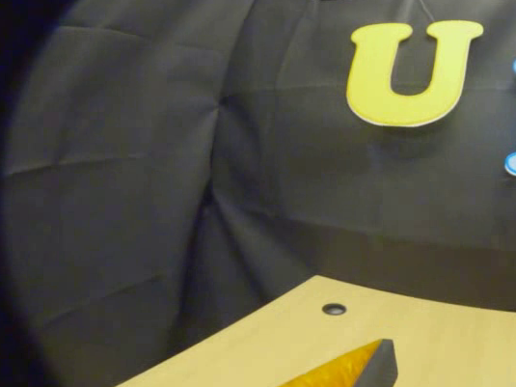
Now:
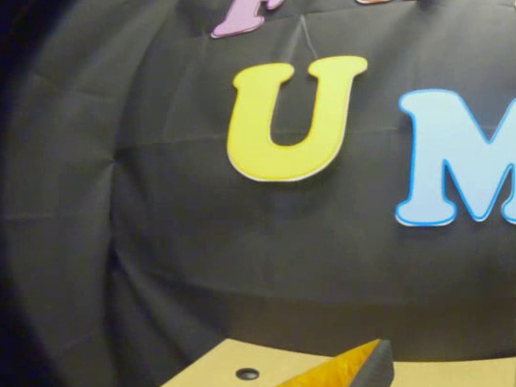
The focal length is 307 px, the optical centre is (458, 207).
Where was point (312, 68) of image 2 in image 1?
[430, 29]
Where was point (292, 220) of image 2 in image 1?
[407, 164]
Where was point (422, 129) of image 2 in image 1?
out of view
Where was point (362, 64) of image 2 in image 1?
[478, 29]
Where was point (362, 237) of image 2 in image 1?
[471, 185]
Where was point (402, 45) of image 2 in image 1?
[513, 16]
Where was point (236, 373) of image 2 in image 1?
[322, 308]
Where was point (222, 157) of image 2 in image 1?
[340, 103]
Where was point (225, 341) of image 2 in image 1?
[313, 278]
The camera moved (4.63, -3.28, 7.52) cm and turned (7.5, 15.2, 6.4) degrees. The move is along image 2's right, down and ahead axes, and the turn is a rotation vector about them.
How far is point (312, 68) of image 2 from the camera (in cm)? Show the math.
Match in image 1: (430, 29)
Lens distortion: too large to triangulate
Depth by eye ≈ 63.3 cm
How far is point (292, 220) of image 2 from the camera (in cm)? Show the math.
Match in image 1: (407, 164)
Lens distortion: too large to triangulate
Depth by eye ≈ 63.0 cm
